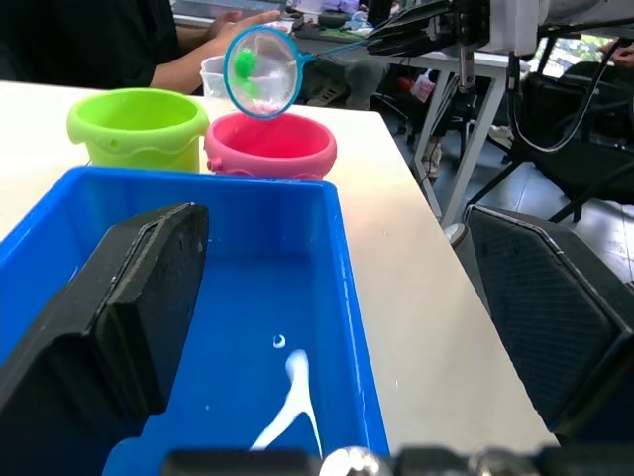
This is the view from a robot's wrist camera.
[INFO] pixel (135,73) vs pixel (83,141) farther: pixel (135,73)
[INFO] pixel (346,338) to pixel (83,141) straight line: 0.267 meters
[INFO] 3D dist pixel (182,280) to pixel (135,73): 0.940 meters
[INFO] depth to pixel (77,108): 0.329 meters
